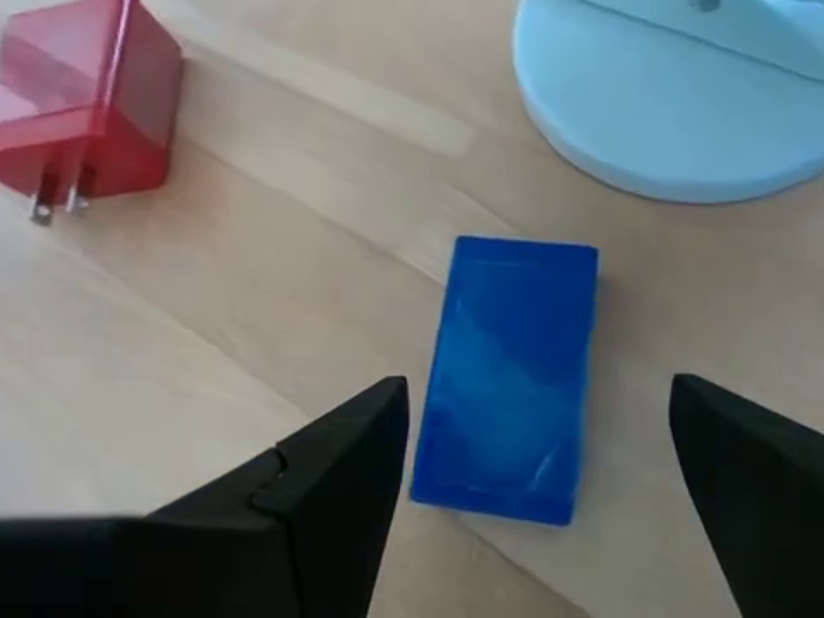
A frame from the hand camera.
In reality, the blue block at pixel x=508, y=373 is 3.4cm wide.
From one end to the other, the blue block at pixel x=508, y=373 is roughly 6.0cm.
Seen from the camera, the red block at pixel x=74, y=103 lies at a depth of 15.8cm.
